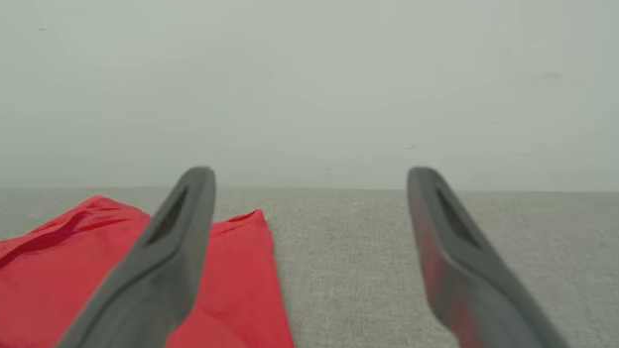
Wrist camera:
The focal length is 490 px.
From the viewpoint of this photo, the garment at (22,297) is 31.0 centimeters away.
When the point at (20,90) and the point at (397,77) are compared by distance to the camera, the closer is the point at (397,77).
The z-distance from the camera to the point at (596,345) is 27.6 centimeters.
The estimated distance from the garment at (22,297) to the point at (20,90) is 49.9 centimeters.
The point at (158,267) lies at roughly 8.2 centimeters from the camera.
